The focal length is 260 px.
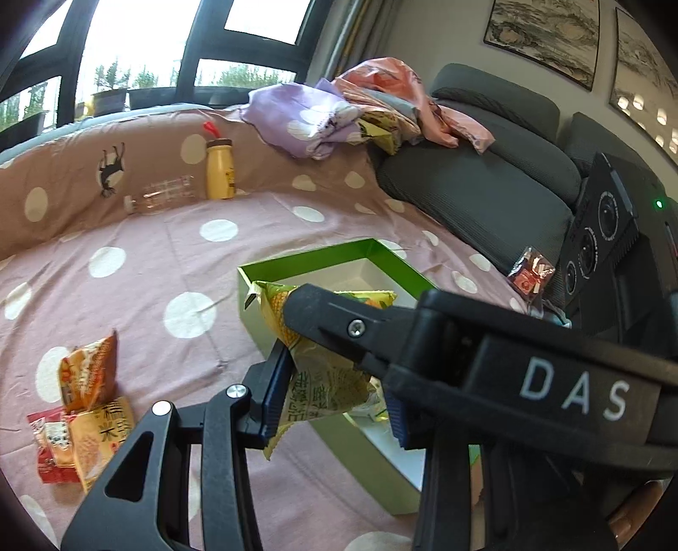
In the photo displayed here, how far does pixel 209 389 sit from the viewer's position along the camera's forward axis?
20.6cm

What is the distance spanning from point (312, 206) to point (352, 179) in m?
0.28

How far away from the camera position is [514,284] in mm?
574

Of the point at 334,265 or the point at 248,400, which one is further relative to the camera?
the point at 334,265

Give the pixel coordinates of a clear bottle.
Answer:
(161, 197)

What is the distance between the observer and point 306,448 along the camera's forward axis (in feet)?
0.62

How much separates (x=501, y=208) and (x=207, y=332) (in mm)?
792

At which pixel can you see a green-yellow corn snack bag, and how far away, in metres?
(322, 377), 0.105 metres

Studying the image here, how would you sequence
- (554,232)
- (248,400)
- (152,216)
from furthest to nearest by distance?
1. (554,232)
2. (152,216)
3. (248,400)

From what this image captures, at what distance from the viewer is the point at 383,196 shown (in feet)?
2.62

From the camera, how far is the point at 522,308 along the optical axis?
0.52 metres

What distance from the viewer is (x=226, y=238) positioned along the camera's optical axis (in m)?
0.39

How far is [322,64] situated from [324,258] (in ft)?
4.33

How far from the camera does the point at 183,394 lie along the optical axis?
191mm

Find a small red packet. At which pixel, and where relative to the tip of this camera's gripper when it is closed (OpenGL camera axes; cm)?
[530,276], offset (49.6, 3.8, -41.3)

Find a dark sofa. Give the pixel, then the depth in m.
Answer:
(479, 187), 0.687 m

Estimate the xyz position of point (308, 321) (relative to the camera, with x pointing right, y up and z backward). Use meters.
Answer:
(-0.011, -0.015, -0.088)

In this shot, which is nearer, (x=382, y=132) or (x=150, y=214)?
(x=150, y=214)

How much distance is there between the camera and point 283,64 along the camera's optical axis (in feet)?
3.30

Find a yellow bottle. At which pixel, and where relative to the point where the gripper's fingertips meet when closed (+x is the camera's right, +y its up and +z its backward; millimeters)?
(220,170), offset (-255, 266, -354)

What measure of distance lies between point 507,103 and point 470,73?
0.22 m

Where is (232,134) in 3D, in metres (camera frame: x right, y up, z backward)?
(-0.248, 0.332, -0.503)
